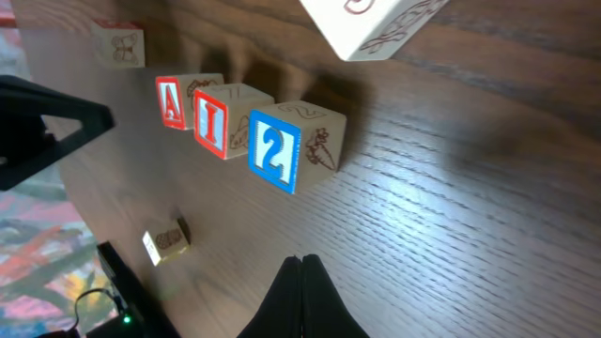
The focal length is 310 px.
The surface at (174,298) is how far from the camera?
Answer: 38.7 cm
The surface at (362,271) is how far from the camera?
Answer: 14.7 cm
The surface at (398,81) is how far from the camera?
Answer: 10.9 cm
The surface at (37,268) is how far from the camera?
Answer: 106.4 cm
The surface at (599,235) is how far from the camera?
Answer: 8.3 cm
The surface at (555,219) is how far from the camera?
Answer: 8.8 cm
